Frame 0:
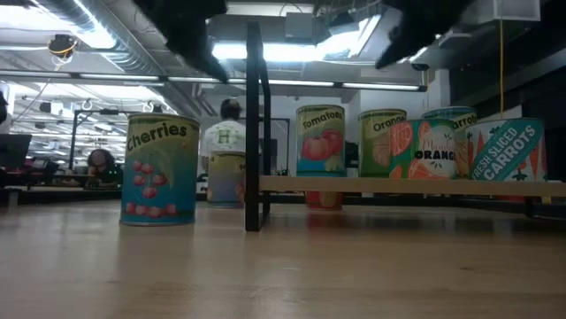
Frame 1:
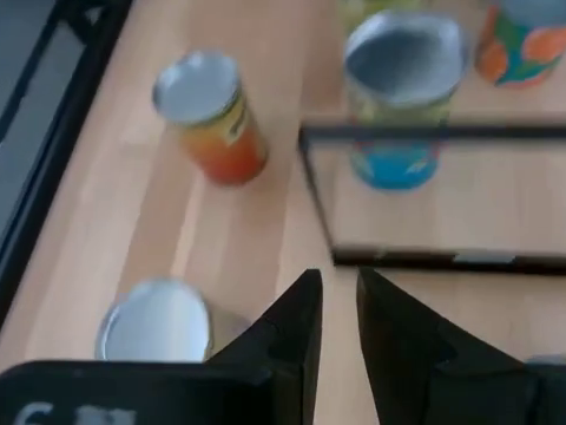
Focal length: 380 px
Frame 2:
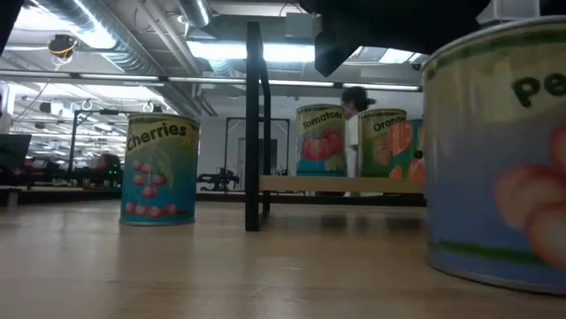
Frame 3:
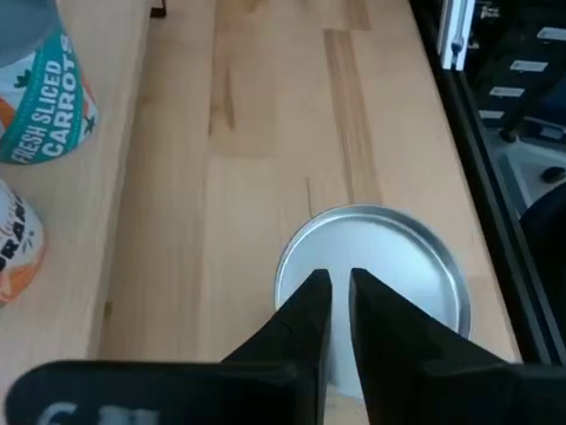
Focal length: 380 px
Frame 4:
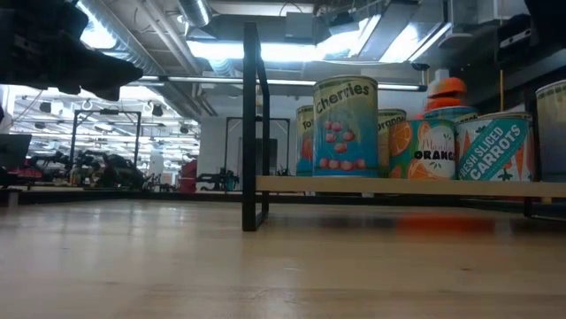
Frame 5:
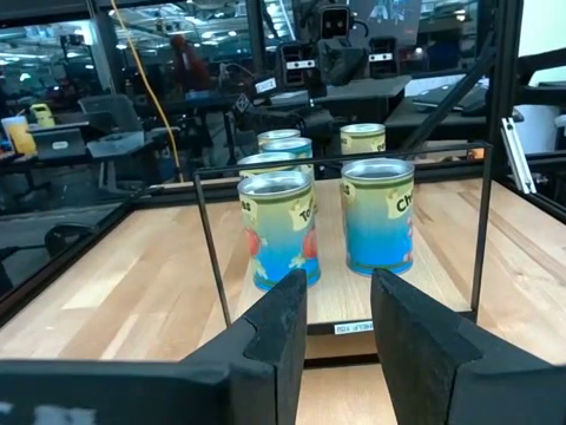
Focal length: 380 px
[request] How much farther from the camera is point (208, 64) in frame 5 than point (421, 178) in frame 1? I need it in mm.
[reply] 2851
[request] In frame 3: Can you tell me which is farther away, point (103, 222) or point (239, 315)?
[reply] point (239, 315)
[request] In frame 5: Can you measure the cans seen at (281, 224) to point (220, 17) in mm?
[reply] 3169
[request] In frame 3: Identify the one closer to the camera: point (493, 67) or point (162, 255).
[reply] point (162, 255)
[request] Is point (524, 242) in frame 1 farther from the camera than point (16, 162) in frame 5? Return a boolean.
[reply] false
